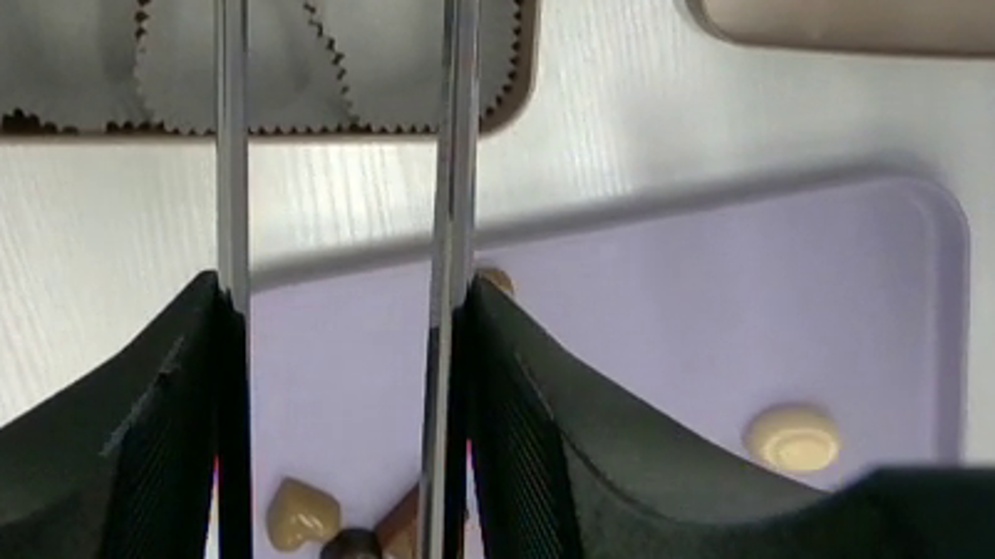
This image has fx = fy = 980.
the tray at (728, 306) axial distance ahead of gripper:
0.13 metres.
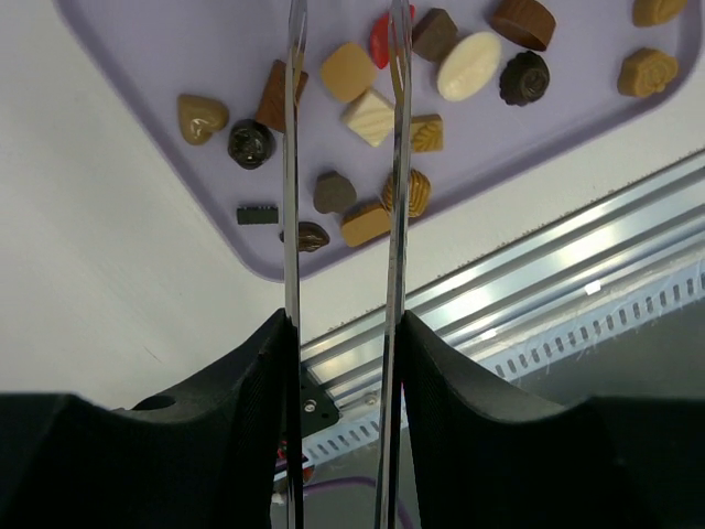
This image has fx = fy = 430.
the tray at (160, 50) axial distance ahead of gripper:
0.16 metres.
